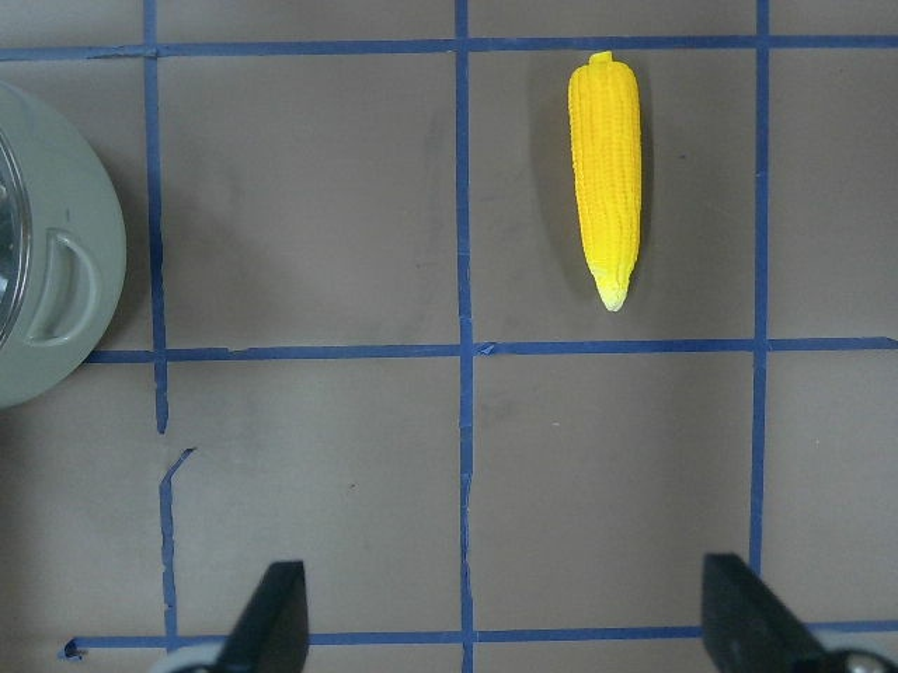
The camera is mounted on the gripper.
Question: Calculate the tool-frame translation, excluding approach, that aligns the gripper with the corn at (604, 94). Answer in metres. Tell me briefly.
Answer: Move the gripper 0.095 metres right and 0.201 metres up.

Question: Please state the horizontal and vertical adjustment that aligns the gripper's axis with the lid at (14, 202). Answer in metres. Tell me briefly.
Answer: Move 0.268 metres left and 0.114 metres up.

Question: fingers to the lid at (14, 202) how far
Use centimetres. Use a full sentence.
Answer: The straight-line distance between the gripper tips and the lid at (14, 202) is 36.9 centimetres.

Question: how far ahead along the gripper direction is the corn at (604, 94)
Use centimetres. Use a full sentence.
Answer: Along the tool axis, the corn at (604, 94) sits beyond the tool tip by 33.5 centimetres.

